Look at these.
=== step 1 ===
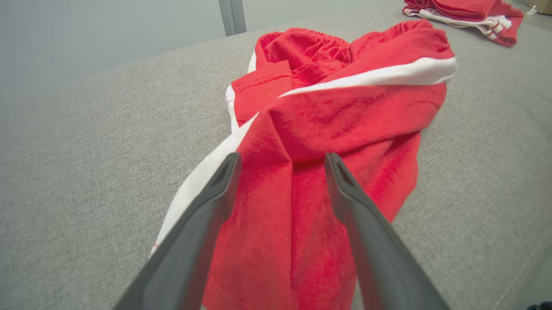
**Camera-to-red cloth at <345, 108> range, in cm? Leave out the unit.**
13.1

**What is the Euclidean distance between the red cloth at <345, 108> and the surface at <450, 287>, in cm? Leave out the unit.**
12.5

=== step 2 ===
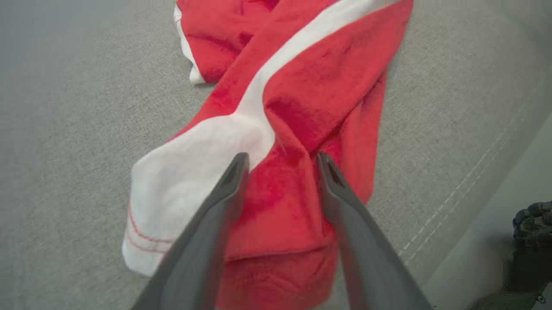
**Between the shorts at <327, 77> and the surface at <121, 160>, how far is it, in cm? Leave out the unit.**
13.4

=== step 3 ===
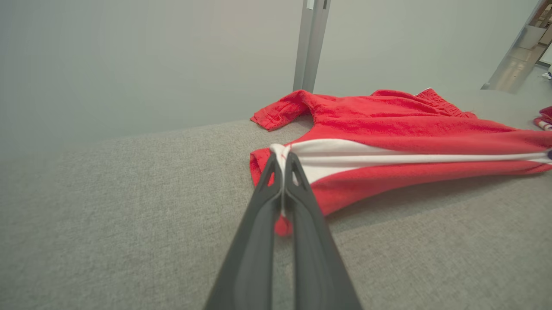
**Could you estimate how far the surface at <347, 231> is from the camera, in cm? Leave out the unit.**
14.9

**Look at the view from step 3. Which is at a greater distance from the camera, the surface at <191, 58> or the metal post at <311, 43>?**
metal post at <311, 43>

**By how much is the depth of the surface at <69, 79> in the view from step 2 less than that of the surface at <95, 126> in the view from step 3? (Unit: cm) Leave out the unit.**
27.5

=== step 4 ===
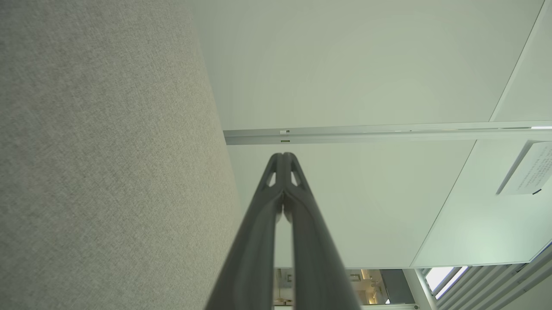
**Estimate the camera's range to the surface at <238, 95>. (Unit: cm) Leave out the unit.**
71.9

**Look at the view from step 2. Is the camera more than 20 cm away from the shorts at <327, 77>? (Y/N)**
N.

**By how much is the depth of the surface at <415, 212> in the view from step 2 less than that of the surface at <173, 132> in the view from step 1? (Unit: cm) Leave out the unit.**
8.0

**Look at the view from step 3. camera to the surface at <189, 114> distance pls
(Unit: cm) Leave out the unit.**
53.0

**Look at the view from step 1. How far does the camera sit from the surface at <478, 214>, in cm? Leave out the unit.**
14.6

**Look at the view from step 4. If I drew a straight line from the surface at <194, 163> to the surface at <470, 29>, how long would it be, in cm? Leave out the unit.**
80.5

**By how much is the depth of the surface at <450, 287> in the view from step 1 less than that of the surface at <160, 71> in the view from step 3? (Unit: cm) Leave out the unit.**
32.8

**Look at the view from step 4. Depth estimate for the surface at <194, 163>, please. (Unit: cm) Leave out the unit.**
30.4

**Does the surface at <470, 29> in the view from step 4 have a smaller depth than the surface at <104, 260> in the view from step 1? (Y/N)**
N.

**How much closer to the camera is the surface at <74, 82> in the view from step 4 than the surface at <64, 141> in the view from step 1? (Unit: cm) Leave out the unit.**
5.4

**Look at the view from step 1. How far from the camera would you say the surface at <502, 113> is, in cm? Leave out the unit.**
20.6

